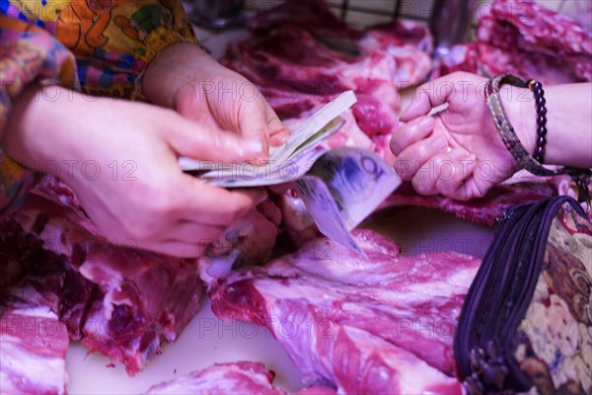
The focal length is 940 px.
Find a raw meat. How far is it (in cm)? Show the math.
Location: (354, 311)
Endpoints: (208, 287), (455, 325)
Size in the image = √((455 − 208)² + (325 − 287)²) = 250 px
Physical size ≈ 17.3 cm
Depth = focal length × physical size / size in the image = 940 × 17.3 / 250 = 65.0 cm
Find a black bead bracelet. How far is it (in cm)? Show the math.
Location: (540, 119)
Endpoints: (537, 81), (542, 162)
Size in the image = √((542 − 537)² + (162 − 81)²) = 81 px
Physical size ≈ 6.2 cm
Depth = focal length × physical size / size in the image = 940 × 6.2 / 81 = 72.0 cm
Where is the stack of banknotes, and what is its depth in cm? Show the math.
Location: (316, 174)
Endpoints: (182, 158), (397, 186)
Size in the image = √((397 − 182)² + (186 − 158)²) = 217 px
Physical size ≈ 14.3 cm
Depth = focal length × physical size / size in the image = 940 × 14.3 / 217 = 61.9 cm
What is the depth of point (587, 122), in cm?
71.0
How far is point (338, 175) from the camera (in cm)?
62.8
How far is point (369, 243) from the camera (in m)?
0.728
